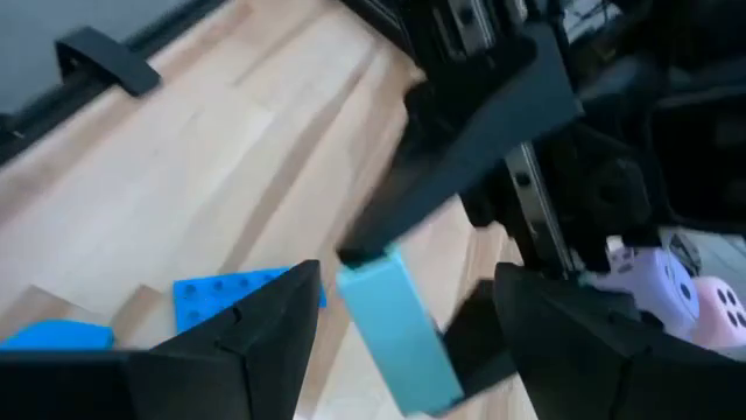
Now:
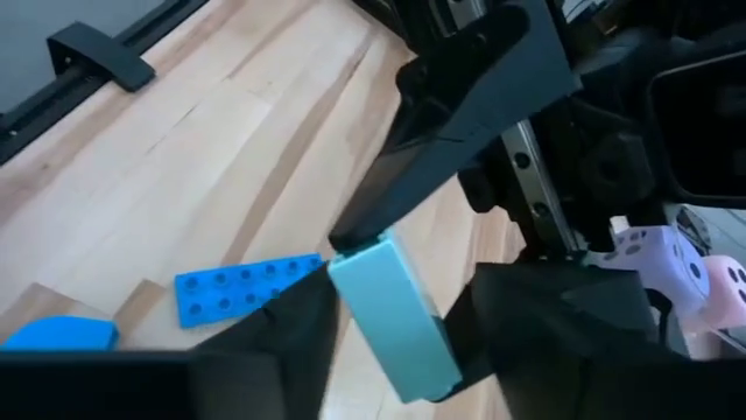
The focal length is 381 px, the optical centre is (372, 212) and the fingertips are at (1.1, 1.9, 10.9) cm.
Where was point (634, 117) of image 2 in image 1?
[635, 144]
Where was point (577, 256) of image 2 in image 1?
[573, 275]
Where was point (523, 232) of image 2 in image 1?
[521, 250]
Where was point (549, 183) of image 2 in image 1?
[548, 203]
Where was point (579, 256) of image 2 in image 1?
[575, 275]
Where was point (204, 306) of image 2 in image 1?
[202, 313]
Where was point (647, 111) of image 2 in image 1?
[646, 140]
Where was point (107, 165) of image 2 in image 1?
[110, 168]
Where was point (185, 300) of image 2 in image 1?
[183, 306]
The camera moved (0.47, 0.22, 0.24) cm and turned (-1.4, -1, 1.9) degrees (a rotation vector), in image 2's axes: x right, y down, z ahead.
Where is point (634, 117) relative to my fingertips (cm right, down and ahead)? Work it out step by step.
Same point in image 1: (635, 144)
Lens distortion: small
Corrected for the turn = (635, 144) rotated by (1.4, 1, -1.9) degrees = (644, 124)
Parallax in x = 644 - 634 = 10 px
Pixels from centre = 644 - 372 = 272 px
Depth = (focal length × move right - pixels from centre × move ahead) / parallax = (381 × 0.47 - 272 × 0.24) / 10 = (179.07 - 65.28) / 10 = 113.79 / 10 = 11.4 cm
Right of the camera = (x - centre x) × depth / focal length = (634 - 372) × 11.4 / 381 = 7.8 cm
Down from the camera = (y - centre y) × depth / focal length = (117 - 212) × 11.4 / 381 = -2.8 cm
From the fingertips = (right, down, depth) - fingertips = (7.8, -2.8, 11.4) - (1.1, 1.9, 10.9) = (6.7, -4.7, 0.5) cm
Would closing now pinch that exact spot? no
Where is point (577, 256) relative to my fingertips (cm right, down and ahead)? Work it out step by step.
Same point in image 1: (573, 275)
Lens distortion: small
Corrected for the turn = (573, 275) rotated by (1.4, 1, -1.9) degrees = (583, 259)
Parallax in x = 583 - 577 = 6 px, too small to triangulate
Depth ≈ 13.8 cm
Right of the camera = (x - centre x) × depth / focal length = (577 - 372) × 13.8 / 381 = 7.4 cm
Down from the camera = (y - centre y) × depth / focal length = (256 - 212) × 13.8 / 381 = 1.6 cm
From the fingertips = (right, down, depth) - fingertips = (7.4, 1.6, 13.8) - (1.1, 1.9, 10.9) = (6.3, -0.3, 2.9) cm
Would closing now pinch that exact spot? no
